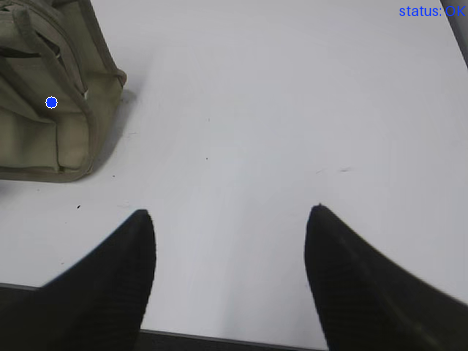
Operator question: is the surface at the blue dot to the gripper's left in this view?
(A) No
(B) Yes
B
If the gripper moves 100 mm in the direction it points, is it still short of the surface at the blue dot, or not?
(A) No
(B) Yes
B
